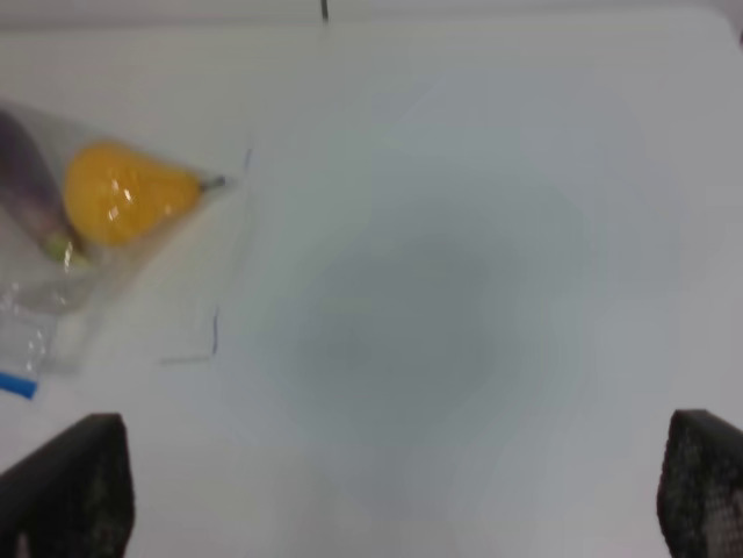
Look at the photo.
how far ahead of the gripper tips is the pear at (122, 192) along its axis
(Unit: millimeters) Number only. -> 374
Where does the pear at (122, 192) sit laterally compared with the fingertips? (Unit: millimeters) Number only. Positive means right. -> -162
